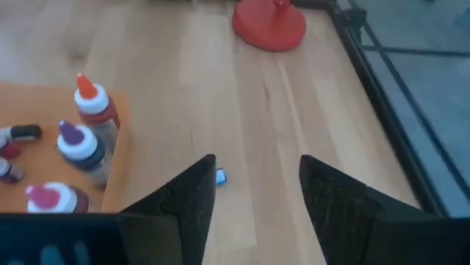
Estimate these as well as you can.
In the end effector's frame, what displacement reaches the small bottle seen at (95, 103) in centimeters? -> left by 14.4 / up by 0.2 / forward by 12.6
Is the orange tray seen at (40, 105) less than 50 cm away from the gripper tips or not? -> Yes
